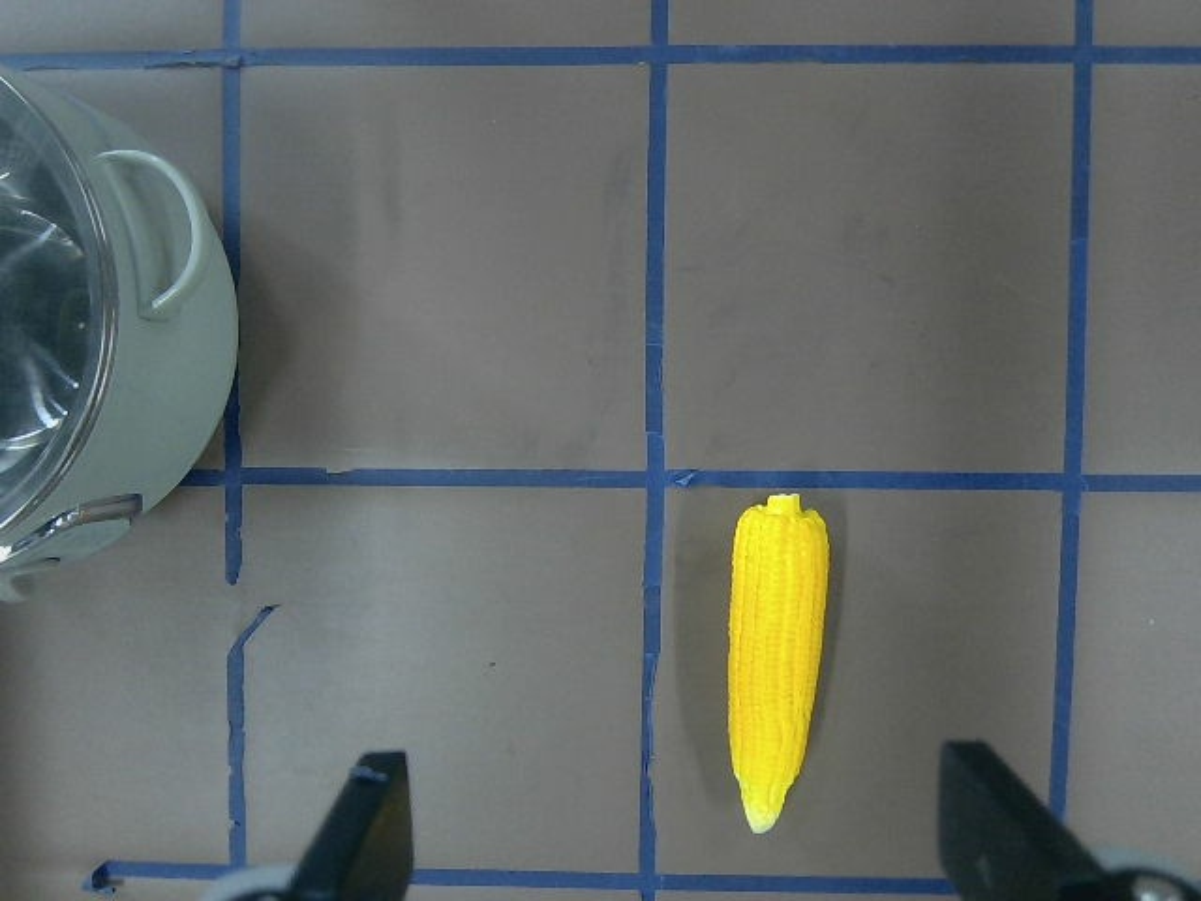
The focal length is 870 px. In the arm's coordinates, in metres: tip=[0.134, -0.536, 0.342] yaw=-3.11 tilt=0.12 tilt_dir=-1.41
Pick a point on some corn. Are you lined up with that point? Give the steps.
Corn: pixel (779, 659)
Spot straight below the gripper: (640, 560)
Offset right in the image: about 0.071 m
Offset up in the image: about -0.049 m
Image right, in the arm's axes = (cos(yaw), sin(yaw)) = (cos(-3.11), sin(-3.11)) = (-1.000, -0.032)
Image up, in the arm's axes = (-sin(yaw), cos(yaw)) = (0.032, -1.000)
Move = offset right * image right + offset up * image up = 0.071 * (-1.000, -0.032) + (-0.049) * (0.032, -1.000) = (-0.073, 0.047) m
Target = tip + move = (0.134, -0.536) + (-0.073, 0.047) = (0.061, -0.489) m
Distance to move = sqrt((-0.073)^2 + 0.047^2) = 0.087 m
Lined up (within 0.02 m)? 0.087 >= 0.02, so no
